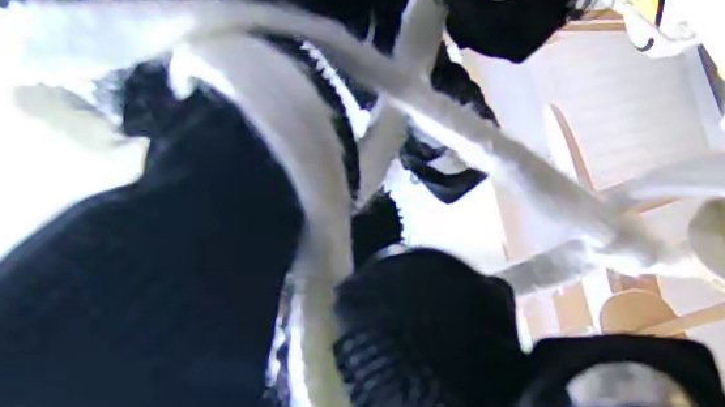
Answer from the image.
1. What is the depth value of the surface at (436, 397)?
9.4 cm
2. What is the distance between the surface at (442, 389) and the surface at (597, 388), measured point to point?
2.1 cm
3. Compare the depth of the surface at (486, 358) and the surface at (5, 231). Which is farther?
The surface at (5, 231)
